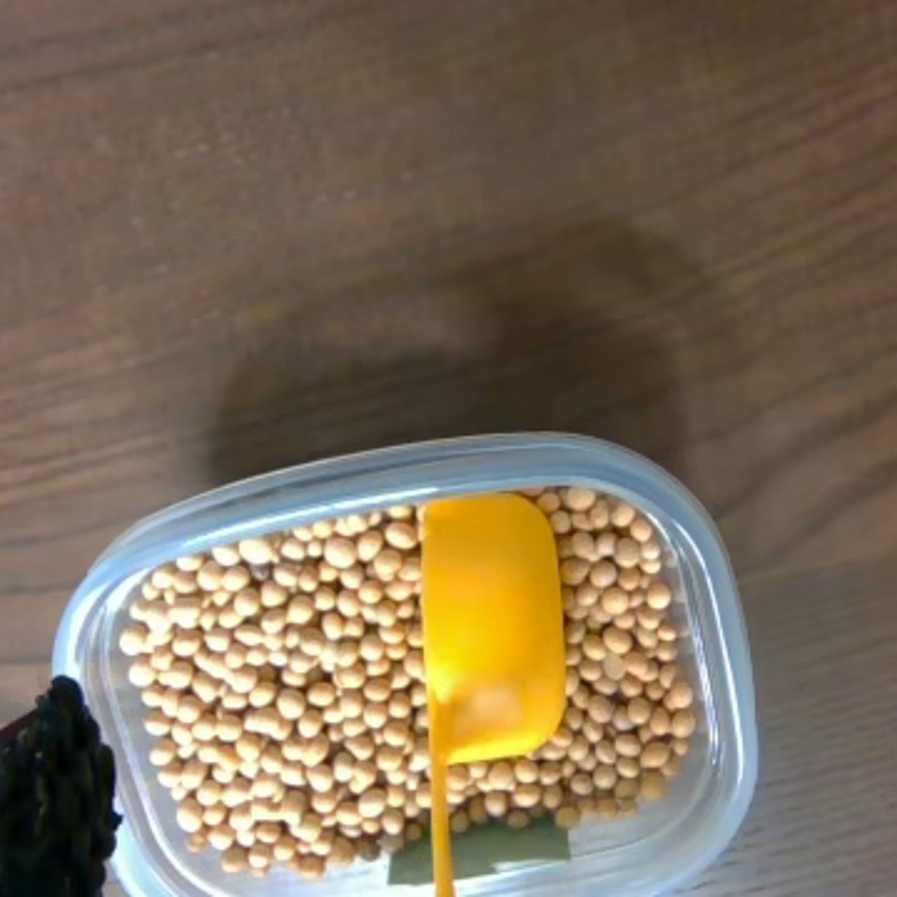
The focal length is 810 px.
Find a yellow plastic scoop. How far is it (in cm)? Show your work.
Position in the image: (489, 561)
Endpoints: (430, 696), (565, 691)
Size in the image = √((565 - 430)² + (696 - 691)²) = 135 px
Actual size ≈ 3.1 cm
Depth = focal length × actual size / size in the image = 810 × 3.1 / 135 = 18.6 cm
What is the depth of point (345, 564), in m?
0.200
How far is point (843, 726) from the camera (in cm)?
26.9
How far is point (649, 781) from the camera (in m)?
0.207
